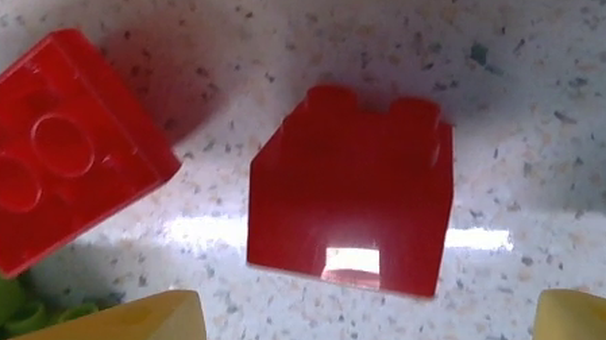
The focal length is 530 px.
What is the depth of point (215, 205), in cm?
12.3
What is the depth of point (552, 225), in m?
0.111
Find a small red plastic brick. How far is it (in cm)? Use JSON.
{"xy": [53, 149], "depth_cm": 9.8}
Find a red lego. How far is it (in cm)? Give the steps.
Position in the image: (350, 182)
Endpoints: (252, 169), (451, 203)
Span in pixels = √((451 - 252)² + (203 - 169)²) = 202 px
True span ≈ 3.3 cm
Depth = focal length · true span / span in pixels = 530 · 3.3 / 202 = 8.7 cm
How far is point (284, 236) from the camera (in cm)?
8.7
